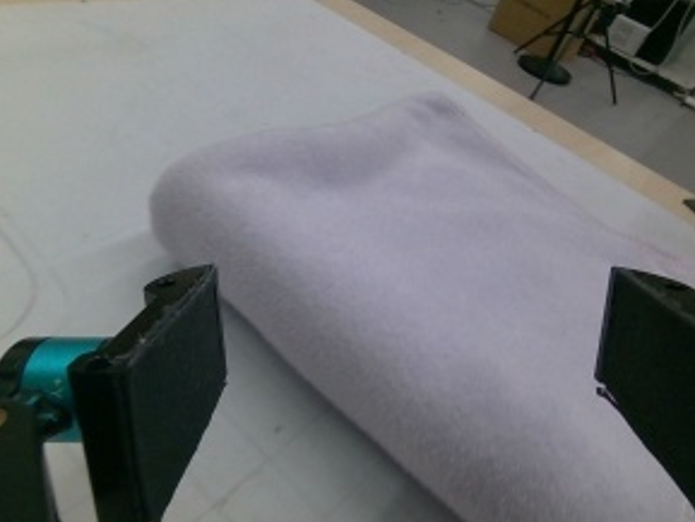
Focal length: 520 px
Prompt: Who is nearer to the camera, the point at (193, 205) or the point at (51, 371)?
Response: point at (51, 371)

Prompt: Please tell me the depth of the point at (393, 376) as seen from the camera. (in cm) No need to be exact. Number only.
Response: 14

Prompt: How far into the scene is the point at (385, 337), counting from the camera, in cm? No need to be exact. Number only.
Response: 14

Prompt: the depth at the point at (268, 463), in cm? No need to be exact. Number only.
Response: 15

Prompt: Roughly how far is the point at (193, 205) from the point at (385, 337) in the actual scene, in cm? No need to be exact. Number only.
Response: 8

Prompt: Distance from camera to the point at (549, 75) minus distance to the point at (203, 381): what is it, in cm? No need to be exact. Number only.
Response: 235

